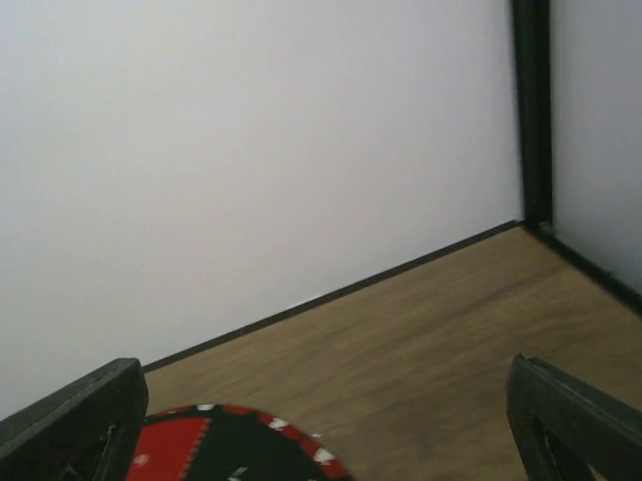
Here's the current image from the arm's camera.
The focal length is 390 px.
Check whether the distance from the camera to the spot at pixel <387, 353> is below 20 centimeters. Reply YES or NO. NO
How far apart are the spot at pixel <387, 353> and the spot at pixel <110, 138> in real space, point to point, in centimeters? 34.9 centimeters
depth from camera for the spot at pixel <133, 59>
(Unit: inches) 14.0 inches
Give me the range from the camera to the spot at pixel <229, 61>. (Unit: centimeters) 37.2 centimeters
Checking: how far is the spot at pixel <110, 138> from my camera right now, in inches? 15.2 inches
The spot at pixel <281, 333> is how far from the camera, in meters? 0.468 meters
